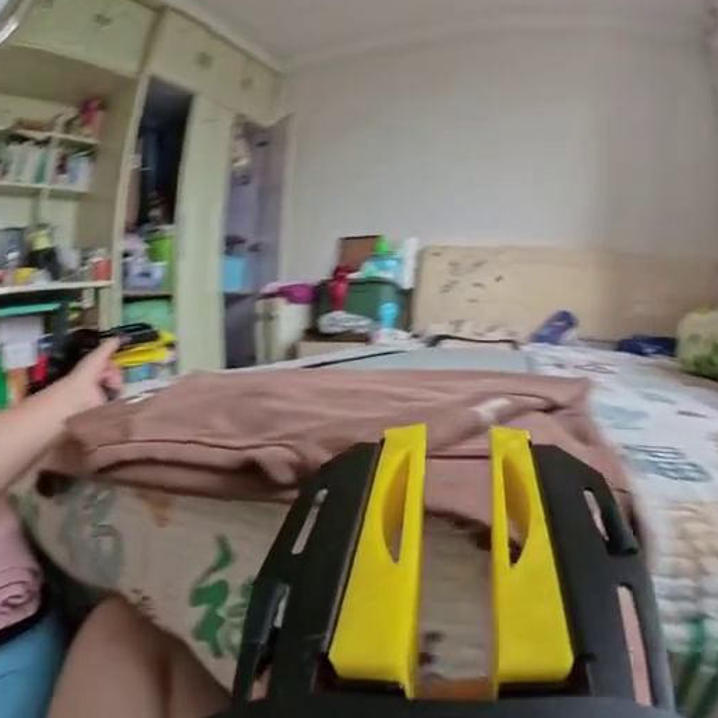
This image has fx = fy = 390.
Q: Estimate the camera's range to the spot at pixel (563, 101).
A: 311 centimetres.
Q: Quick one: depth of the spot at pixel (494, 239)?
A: 346 centimetres.
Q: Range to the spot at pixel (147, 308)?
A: 349 centimetres.
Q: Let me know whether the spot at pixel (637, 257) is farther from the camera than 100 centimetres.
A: Yes.
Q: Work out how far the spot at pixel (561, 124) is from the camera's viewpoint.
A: 314 centimetres.
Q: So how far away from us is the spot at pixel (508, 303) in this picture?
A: 338 centimetres.
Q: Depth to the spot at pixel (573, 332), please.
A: 306 centimetres.
